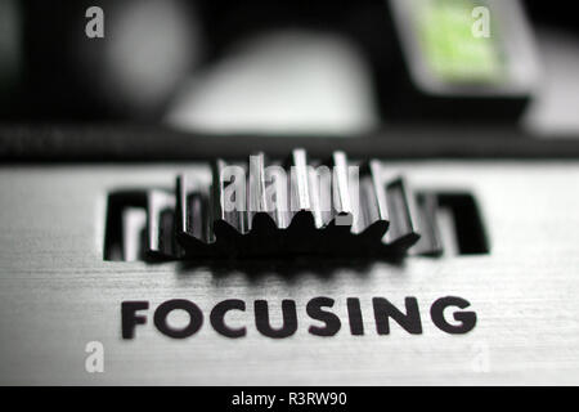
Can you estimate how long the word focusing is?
1.8 cm
